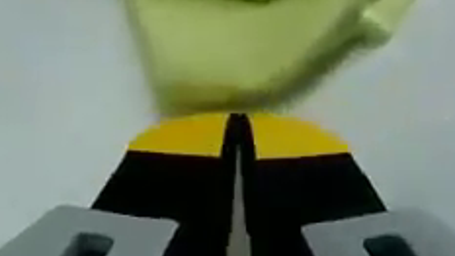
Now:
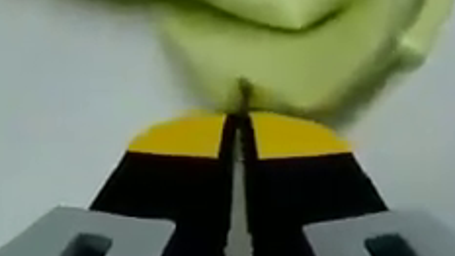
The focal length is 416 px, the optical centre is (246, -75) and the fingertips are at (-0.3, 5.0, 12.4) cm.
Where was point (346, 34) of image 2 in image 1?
[308, 5]
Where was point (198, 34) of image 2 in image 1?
out of view
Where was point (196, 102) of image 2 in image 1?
[152, 63]
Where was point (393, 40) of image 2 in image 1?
[356, 14]
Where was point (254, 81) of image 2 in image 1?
[214, 46]
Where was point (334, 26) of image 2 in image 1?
out of view
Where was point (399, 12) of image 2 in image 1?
out of view
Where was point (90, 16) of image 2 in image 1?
out of view
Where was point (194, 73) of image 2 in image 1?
[152, 33]
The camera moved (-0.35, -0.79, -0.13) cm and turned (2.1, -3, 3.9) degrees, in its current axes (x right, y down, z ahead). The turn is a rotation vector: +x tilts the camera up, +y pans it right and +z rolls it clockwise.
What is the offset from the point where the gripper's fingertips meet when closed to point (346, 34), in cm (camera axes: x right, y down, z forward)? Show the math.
Match in image 1: (308, 5)
Lens distortion: too large to triangulate
Depth by eye ≈ 14.8 cm
Right of the camera ≈ 3.7 cm
Down from the camera ≈ 4.1 cm
From the fingertips = (right, down, depth) − fingertips = (3.7, 4.1, 14.8) − (-0.3, 5.0, 12.4) = (4.0, -0.9, 2.4) cm
Would closing now pinch that exact spot? no
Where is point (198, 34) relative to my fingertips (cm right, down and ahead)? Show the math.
Match in image 1: out of view, so can't triangulate
Depth by eye ≈ 15.1 cm
Right of the camera ≈ -1.8 cm
Down from the camera ≈ 4.1 cm
From the fingertips = (right, down, depth) − fingertips = (-1.8, 4.1, 15.1) − (-0.3, 5.0, 12.4) = (-1.5, -0.9, 2.7) cm
Would closing now pinch that exact spot? no
